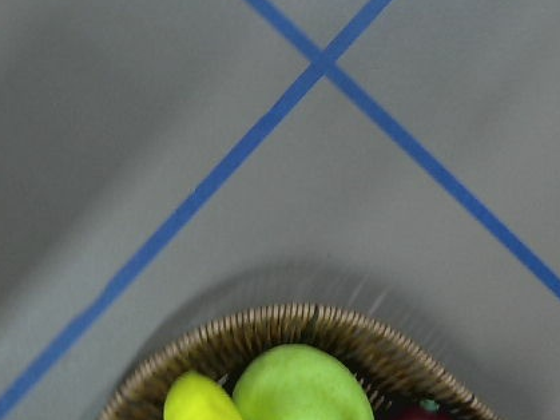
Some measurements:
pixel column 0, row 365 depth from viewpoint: 33.7 cm
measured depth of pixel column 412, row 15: 34.9 cm
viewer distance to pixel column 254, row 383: 30.9 cm
